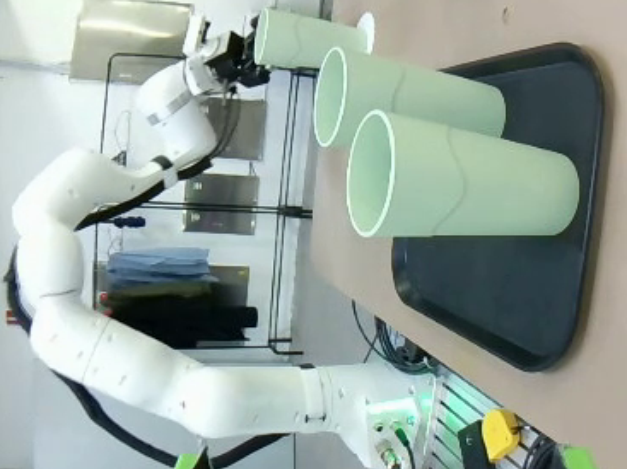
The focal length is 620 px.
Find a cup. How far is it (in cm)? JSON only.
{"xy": [422, 178], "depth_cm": 38.5}
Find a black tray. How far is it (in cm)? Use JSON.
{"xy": [506, 292], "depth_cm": 53.6}
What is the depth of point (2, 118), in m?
3.61
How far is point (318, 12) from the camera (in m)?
4.19
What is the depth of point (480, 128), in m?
0.53
